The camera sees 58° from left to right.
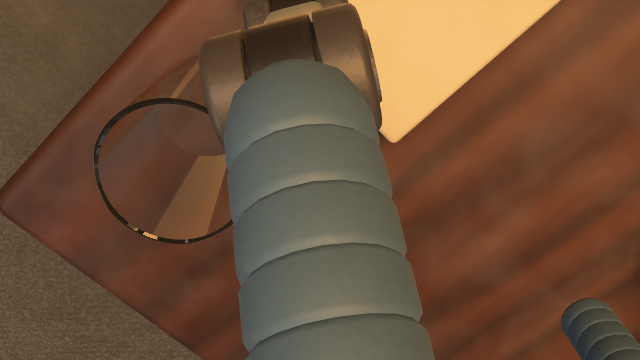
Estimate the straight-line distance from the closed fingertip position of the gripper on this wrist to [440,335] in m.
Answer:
0.271

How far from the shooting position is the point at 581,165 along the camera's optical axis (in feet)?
1.195

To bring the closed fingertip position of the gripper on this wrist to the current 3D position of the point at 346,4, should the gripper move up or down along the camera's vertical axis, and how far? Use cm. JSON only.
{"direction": "up", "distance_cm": 4.5}

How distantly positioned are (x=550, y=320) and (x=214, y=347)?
0.802ft

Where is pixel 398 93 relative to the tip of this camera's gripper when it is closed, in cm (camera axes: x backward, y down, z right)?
(-14.5, -7.3, 2.9)

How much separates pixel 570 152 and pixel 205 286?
25.5 cm

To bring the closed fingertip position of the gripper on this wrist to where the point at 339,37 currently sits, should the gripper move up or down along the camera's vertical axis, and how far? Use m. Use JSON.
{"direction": "up", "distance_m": 0.040}

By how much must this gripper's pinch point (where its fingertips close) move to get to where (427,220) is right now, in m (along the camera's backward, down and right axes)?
(-0.205, 0.001, 0.056)

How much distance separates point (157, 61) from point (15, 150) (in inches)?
22.11

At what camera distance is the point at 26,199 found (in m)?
0.365

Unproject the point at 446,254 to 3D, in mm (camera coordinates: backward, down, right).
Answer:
(-390, 51, 86)

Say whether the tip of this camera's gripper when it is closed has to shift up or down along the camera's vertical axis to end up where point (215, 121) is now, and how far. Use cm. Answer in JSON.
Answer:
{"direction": "up", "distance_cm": 3.1}

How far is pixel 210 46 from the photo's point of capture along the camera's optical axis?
62 mm

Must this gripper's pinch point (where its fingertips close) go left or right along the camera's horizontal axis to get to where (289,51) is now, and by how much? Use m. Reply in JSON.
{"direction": "left", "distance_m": 0.018}

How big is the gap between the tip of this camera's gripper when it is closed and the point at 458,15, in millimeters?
180

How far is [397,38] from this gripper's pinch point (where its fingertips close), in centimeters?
16.9

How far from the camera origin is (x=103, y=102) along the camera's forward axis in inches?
13.37

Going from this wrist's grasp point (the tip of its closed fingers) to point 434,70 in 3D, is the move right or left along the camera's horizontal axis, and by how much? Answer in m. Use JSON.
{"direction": "right", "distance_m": 0.048}

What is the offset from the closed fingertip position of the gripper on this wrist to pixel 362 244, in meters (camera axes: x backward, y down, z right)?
(0.126, -0.020, -0.011)

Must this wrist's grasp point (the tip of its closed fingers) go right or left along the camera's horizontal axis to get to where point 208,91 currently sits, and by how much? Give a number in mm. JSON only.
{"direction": "left", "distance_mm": 26}
